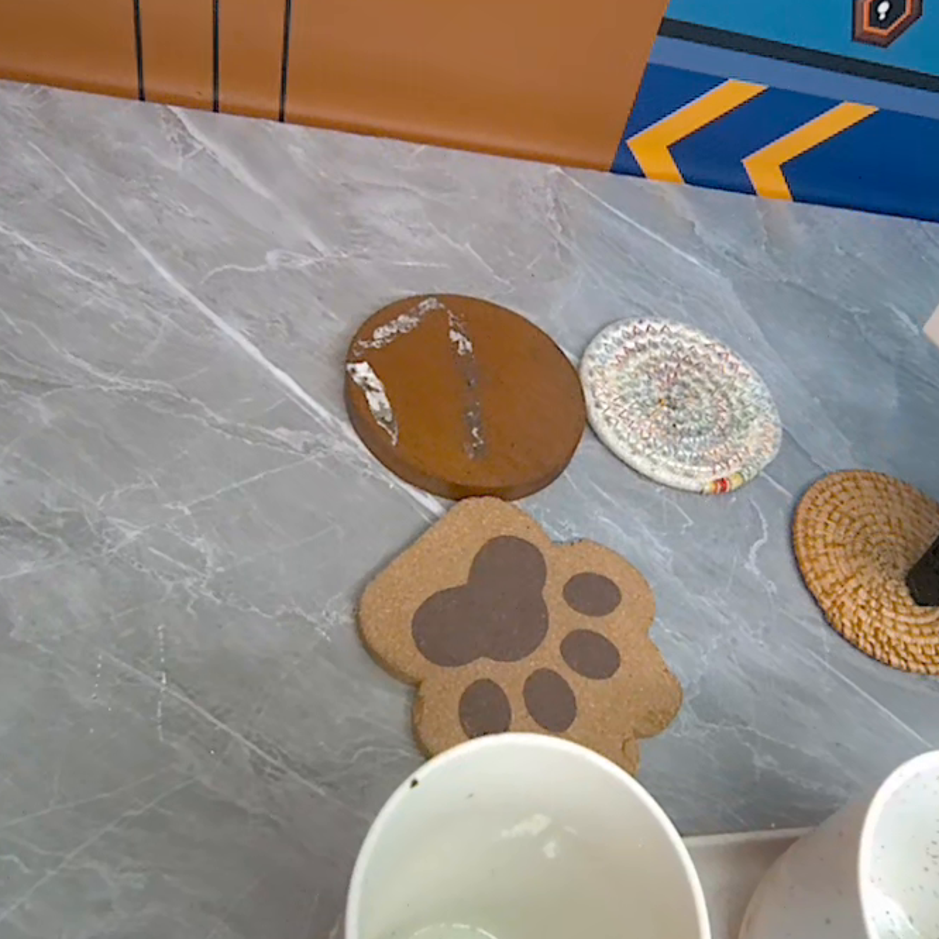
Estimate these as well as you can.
> Judging by the image, how wide do you think the brown disc located at (458, 389) is?
Maybe 10.8 centimeters.
> Say which is more distant from the camera: the paw-shaped coaster or the light blue handled mug.
I think the paw-shaped coaster.
> How far does the paw-shaped coaster located at (506, 619) sit from the light blue handled mug located at (525, 912)?
I'd say 11.3 centimeters.
